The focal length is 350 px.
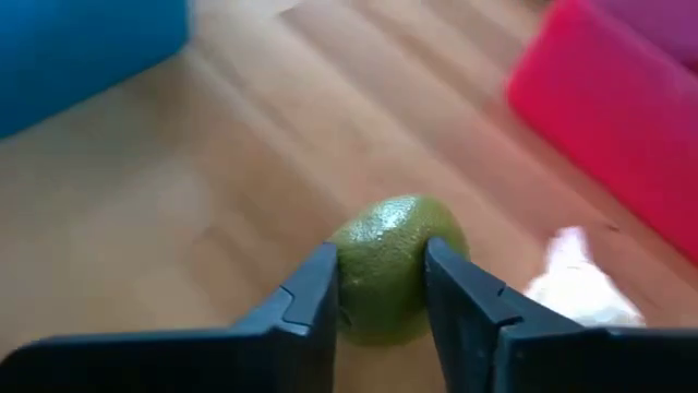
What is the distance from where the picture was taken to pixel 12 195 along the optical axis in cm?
12.7

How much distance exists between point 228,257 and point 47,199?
69mm

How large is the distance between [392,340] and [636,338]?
79 millimetres

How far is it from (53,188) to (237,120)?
0.07 meters

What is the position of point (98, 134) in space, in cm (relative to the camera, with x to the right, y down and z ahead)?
(-10.5, -2.5, 14.2)

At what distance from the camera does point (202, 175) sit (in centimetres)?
14.5

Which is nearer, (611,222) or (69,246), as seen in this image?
(69,246)

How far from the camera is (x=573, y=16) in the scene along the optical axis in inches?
6.24

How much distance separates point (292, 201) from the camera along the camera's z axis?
148 millimetres

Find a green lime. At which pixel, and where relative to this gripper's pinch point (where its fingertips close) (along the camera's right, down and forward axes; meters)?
(384, 268), offset (-0.003, 0.001, -0.010)

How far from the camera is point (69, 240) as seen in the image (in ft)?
0.41

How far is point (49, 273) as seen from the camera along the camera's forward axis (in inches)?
4.72

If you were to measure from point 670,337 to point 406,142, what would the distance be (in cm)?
14.2

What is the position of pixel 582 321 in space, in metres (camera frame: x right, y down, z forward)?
(0.077, 0.042, 0.119)

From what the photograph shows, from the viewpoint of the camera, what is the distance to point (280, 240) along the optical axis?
140mm

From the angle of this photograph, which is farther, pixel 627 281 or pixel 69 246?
pixel 627 281

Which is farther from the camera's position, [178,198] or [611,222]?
[611,222]

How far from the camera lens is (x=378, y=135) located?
0.557 ft
